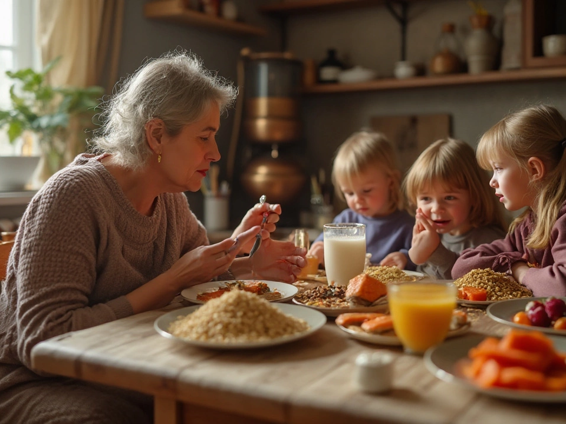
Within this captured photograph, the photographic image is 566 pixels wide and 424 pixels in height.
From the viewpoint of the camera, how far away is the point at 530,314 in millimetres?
1175

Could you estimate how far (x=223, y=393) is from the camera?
89 centimetres

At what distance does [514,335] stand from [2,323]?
1151 mm

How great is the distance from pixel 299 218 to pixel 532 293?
2615mm

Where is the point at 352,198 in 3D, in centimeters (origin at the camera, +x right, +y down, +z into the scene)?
(28, -6, 252)

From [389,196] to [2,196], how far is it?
164cm

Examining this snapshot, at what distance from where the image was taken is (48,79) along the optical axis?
297cm

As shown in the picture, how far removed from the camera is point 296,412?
0.84 meters

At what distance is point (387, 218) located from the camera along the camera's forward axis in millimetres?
2563

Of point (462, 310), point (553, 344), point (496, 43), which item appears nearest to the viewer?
point (553, 344)

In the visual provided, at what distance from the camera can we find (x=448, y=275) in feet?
6.46

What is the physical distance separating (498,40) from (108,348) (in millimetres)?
2914

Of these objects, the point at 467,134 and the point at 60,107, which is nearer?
the point at 60,107

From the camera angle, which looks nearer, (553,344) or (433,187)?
(553,344)

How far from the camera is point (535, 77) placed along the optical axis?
10.2 ft

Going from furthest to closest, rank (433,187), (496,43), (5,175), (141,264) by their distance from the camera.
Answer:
(496,43) → (5,175) → (433,187) → (141,264)

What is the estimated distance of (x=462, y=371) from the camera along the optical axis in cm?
91

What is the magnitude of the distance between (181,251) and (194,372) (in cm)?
93

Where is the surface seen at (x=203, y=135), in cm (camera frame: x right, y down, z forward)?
(-21, -20, 163)

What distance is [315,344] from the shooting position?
3.62ft

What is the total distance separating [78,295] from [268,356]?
0.50m

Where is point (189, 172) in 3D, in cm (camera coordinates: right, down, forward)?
(-24, -10, 162)

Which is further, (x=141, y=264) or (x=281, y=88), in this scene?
(x=281, y=88)
